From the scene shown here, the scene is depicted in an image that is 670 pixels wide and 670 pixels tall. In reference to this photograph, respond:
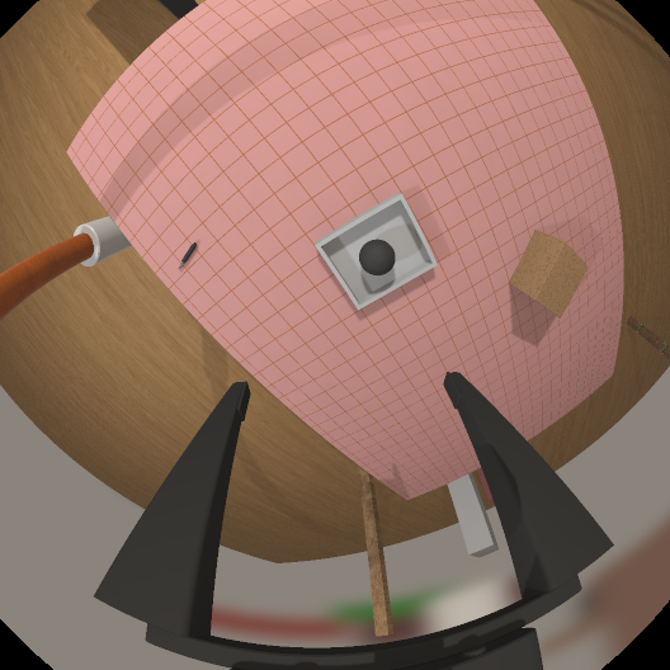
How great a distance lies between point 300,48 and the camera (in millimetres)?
245

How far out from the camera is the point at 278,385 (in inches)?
22.44

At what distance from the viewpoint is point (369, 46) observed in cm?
24.5

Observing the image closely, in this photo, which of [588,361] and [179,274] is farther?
[588,361]

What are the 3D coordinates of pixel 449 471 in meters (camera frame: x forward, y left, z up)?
(0.832, -0.413, -0.489)

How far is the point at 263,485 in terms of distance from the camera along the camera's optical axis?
7.092 ft

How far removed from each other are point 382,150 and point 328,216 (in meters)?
0.138

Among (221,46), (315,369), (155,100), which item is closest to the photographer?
(221,46)

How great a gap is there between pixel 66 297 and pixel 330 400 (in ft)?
5.994

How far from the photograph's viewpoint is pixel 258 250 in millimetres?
420

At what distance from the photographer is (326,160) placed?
351 mm

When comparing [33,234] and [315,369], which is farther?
[33,234]

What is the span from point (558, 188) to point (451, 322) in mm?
380

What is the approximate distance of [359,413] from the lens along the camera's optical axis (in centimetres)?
62.7

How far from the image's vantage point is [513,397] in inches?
25.63

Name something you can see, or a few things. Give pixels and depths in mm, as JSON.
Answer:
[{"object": "box", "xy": [550, 272], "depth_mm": 365}, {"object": "tray", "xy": [387, 229], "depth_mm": 409}, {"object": "ball", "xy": [377, 256], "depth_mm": 378}, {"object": "plug", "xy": [188, 254], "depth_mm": 403}]

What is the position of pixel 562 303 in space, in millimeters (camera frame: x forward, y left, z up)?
(399, -446, 57)

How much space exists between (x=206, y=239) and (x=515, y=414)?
0.928 m
